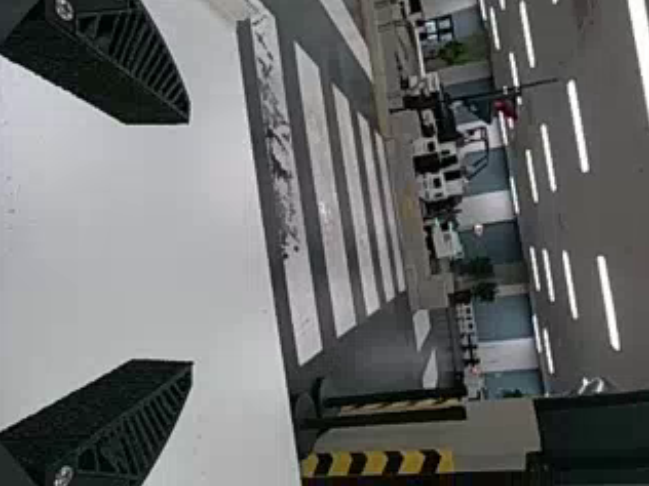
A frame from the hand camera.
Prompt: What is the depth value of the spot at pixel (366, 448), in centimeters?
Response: 238.3 cm

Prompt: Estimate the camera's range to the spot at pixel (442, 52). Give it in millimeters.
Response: 14591 mm

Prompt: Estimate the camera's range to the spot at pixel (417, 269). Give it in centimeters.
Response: 698.6 cm

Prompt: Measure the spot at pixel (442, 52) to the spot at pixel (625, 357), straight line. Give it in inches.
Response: 477.7 in

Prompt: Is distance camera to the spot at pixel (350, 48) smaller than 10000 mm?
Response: yep

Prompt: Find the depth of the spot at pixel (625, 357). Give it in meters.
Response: 5.349 m

